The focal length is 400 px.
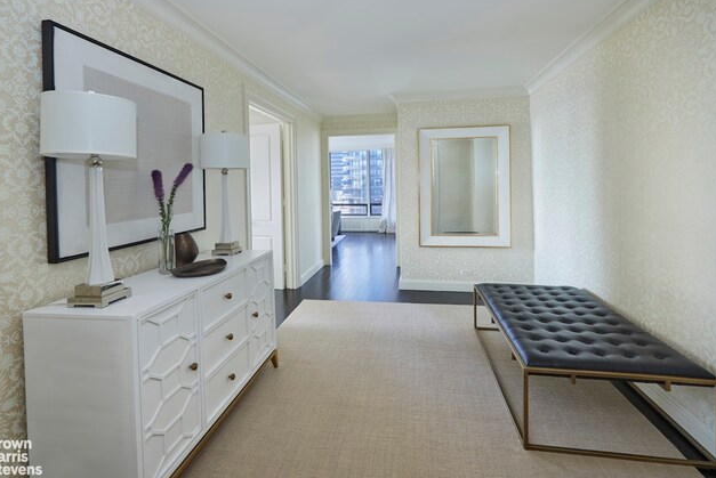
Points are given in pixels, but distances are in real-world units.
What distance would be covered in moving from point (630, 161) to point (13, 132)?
3.18m

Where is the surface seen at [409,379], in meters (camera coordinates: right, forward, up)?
(0.34, 2.69, -0.93)

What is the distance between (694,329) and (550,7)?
2064 millimetres

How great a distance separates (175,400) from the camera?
1681mm

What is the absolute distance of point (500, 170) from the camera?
15.8 ft

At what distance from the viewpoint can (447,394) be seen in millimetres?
2497

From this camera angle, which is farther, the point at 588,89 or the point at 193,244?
the point at 588,89

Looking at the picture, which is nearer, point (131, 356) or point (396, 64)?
point (131, 356)

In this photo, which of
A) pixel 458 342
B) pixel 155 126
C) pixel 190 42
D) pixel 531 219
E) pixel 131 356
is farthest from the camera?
pixel 531 219

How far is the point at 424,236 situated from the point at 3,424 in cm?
422

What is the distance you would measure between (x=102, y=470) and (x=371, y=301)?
327 centimetres

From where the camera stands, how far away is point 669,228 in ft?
7.18

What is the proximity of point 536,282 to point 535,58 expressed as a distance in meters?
2.45

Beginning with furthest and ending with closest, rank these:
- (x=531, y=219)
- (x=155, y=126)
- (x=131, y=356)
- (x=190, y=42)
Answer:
(x=531, y=219) → (x=190, y=42) → (x=155, y=126) → (x=131, y=356)

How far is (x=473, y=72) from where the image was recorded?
3981mm

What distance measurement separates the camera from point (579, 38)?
3.11 metres

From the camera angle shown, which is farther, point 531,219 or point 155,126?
point 531,219

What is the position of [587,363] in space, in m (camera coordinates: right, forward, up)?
(1.10, 1.94, -0.60)

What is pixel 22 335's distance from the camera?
155 centimetres

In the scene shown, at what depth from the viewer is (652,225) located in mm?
2343

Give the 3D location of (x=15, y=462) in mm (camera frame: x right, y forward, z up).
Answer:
(-1280, 1503, -836)

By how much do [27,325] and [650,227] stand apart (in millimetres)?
3074

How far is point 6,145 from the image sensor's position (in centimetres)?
147
